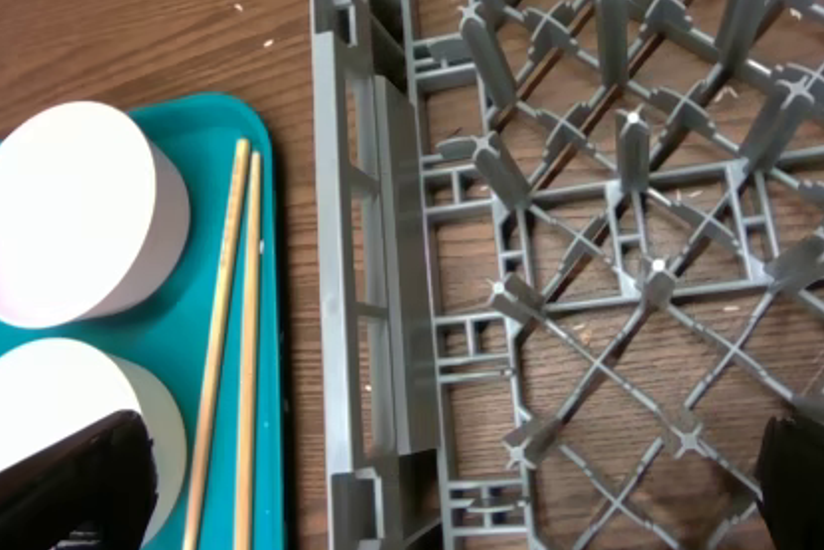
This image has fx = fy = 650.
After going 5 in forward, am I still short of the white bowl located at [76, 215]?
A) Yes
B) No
A

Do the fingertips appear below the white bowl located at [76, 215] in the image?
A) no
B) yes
B

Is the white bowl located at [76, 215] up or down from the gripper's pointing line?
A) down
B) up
A

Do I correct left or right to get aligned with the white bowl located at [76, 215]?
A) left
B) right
A

